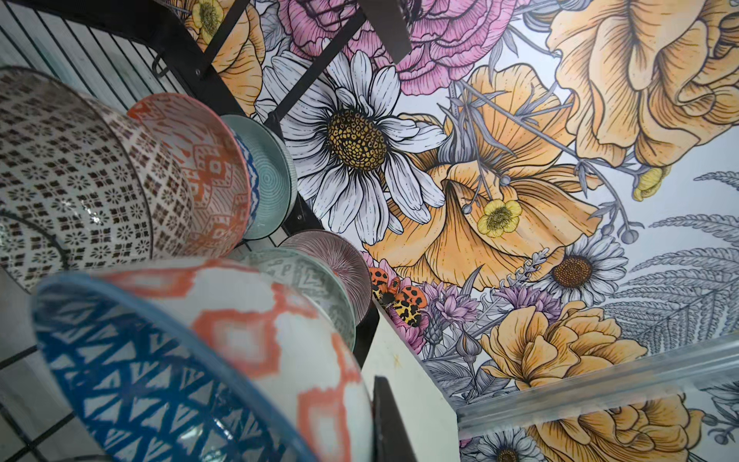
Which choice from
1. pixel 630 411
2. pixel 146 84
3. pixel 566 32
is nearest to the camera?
pixel 146 84

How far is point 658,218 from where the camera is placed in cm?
36.2

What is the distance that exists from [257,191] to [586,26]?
0.417 meters

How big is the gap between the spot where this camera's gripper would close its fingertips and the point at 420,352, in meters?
0.496

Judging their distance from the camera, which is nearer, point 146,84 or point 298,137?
point 146,84

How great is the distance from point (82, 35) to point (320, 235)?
0.290m

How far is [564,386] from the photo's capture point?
0.480 meters

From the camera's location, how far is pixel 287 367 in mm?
53

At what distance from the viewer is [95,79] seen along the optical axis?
0.809 ft

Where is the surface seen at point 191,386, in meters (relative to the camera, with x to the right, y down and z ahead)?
(-0.077, 0.060, 0.117)

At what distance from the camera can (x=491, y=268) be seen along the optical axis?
44.2cm

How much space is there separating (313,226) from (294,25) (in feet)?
0.948

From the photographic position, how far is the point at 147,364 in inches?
4.17

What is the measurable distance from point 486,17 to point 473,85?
2.74 inches

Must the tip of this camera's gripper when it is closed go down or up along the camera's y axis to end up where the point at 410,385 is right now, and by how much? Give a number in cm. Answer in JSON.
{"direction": "down", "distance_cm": 17.1}

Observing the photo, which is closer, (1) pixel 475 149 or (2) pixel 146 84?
(2) pixel 146 84

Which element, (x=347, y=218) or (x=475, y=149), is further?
(x=347, y=218)

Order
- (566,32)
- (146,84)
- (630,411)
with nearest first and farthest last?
(146,84) < (566,32) < (630,411)

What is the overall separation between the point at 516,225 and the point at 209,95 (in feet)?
1.488

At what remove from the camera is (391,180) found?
426 mm

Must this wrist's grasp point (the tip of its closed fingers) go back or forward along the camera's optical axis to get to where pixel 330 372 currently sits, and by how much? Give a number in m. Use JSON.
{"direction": "back", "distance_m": 0.034}

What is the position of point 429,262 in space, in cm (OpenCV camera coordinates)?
(12.1, 3.1, 46.5)

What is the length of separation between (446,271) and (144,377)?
16.93 inches

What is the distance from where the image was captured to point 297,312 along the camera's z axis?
0.217ft

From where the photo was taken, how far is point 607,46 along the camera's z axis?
0.310 m

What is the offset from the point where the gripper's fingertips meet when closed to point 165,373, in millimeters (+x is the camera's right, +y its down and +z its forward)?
(-83, 1, 17)

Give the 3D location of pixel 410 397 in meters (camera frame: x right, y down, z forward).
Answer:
(0.078, 0.231, 0.419)
